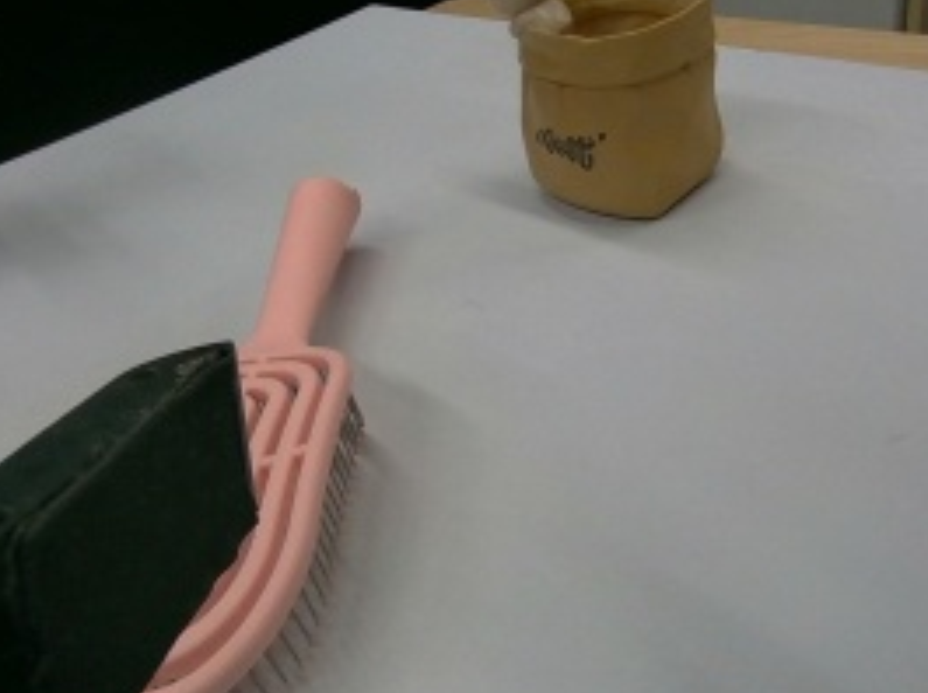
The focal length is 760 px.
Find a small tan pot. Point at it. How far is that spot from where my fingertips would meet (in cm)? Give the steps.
Where the fingertips would meet: pixel (608, 362), depth ≈ 11.2 cm
Small tan pot: pixel (621, 89), depth ≈ 27.6 cm
Ahead = object depth - fingertip depth = 27.6 - 11.2 = 16.4 cm
Right of the fingertips ≈ 1.8 cm
Down from the fingertips ≈ -8.9 cm
Total distance = √(ahead² + right² + down²) = √(16.4² + 1.8² + (-8.9)²) = 18.7 cm
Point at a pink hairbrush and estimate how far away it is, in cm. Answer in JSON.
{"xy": [278, 421], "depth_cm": 20.6}
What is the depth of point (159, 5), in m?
1.218
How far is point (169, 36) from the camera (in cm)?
124.3
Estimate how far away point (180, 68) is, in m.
1.269
